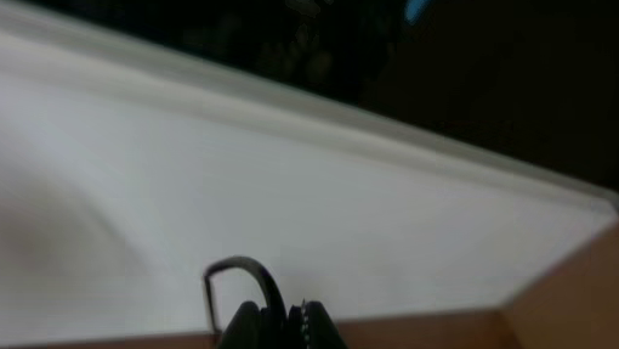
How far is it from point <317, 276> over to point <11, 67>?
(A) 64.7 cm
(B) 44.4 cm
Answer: (B) 44.4 cm
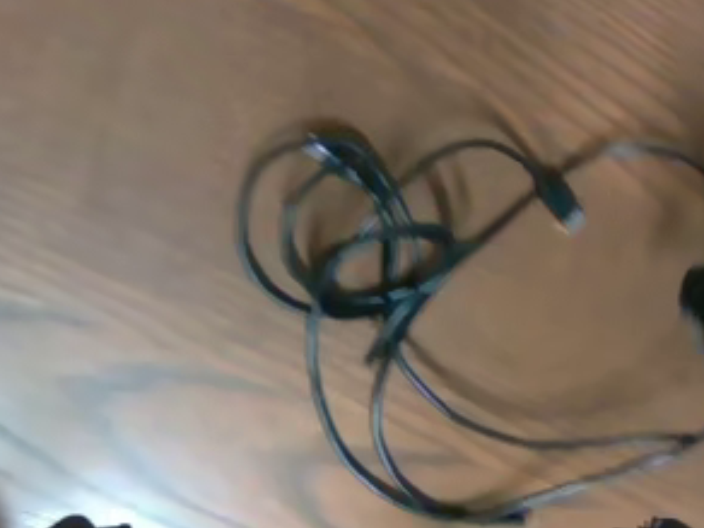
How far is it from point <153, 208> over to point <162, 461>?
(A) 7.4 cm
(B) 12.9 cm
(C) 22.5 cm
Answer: (B) 12.9 cm
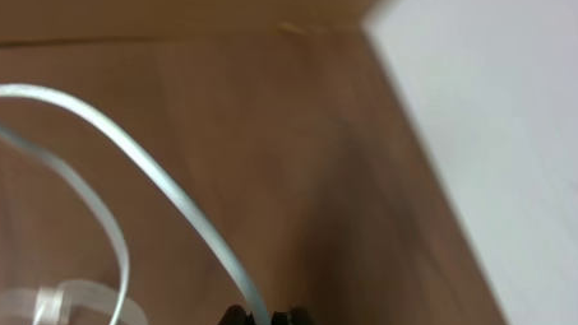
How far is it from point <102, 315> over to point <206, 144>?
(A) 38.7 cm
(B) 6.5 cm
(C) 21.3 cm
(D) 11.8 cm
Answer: (C) 21.3 cm
